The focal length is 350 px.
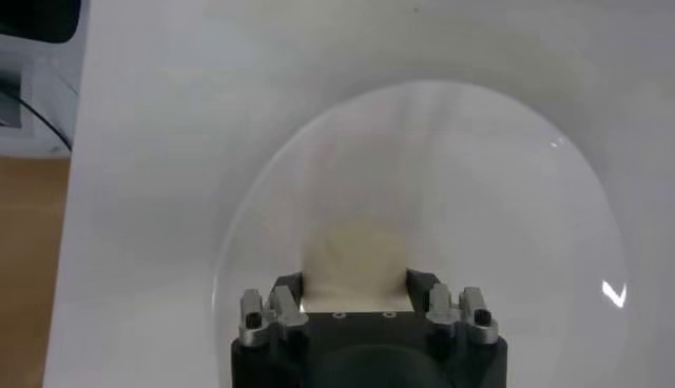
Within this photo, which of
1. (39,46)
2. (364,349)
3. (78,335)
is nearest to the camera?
(364,349)

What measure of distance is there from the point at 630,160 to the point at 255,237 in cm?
32.0

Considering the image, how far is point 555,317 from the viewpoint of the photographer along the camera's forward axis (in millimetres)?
277

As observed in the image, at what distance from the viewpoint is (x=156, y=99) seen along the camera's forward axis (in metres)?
0.227

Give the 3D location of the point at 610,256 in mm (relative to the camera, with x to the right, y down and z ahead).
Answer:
(214, 45, 272)

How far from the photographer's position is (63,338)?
0.217 meters

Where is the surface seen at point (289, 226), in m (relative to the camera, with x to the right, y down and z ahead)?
(-0.034, 0.017, 0.234)

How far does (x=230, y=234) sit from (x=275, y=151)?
65 mm

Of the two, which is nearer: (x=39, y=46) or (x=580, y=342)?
(x=580, y=342)

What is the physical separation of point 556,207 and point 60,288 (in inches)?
13.90

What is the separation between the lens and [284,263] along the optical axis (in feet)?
0.771

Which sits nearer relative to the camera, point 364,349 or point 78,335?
point 364,349

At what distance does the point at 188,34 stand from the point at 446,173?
0.204 m

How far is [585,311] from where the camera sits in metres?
0.279

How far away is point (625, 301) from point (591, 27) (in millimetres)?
236

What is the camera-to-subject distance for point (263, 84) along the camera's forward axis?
0.240m

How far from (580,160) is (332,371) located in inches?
9.86

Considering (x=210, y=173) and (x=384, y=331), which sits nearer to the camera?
(x=384, y=331)

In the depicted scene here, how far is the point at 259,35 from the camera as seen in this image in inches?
9.43

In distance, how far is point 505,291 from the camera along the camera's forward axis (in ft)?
0.888

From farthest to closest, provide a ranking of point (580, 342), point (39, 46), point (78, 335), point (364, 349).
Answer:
point (39, 46) > point (580, 342) > point (78, 335) > point (364, 349)

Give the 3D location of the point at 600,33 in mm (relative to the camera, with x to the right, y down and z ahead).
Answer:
(221, -142, 291)

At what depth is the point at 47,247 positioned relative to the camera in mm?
895
